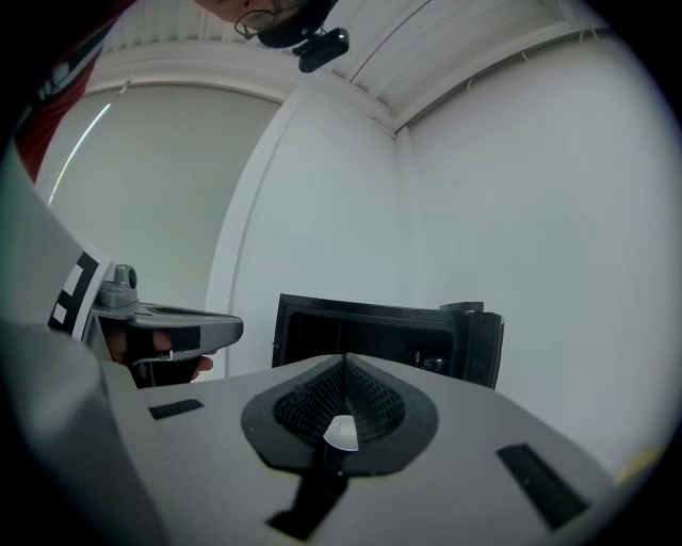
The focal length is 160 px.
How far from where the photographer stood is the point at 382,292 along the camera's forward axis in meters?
1.033

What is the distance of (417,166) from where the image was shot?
115.9cm

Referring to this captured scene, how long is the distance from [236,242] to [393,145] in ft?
5.774

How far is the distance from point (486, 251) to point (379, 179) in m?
1.002

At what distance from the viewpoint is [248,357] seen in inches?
23.51

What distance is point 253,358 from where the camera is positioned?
0.605 meters

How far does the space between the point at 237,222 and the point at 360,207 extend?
2.565 ft

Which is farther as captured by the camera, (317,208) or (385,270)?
(385,270)

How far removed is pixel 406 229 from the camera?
3.699 feet

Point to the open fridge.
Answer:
(374,331)

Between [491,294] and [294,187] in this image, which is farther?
[294,187]

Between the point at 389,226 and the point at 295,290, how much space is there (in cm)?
85.2

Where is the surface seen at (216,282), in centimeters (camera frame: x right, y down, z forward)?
(-53.3, 3.4, 57.5)

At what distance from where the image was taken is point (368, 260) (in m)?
1.018

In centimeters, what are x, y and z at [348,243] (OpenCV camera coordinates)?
(3.6, -18.5, 96.5)

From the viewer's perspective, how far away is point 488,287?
0.638m

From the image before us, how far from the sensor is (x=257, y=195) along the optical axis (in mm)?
720

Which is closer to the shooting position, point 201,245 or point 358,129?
point 201,245
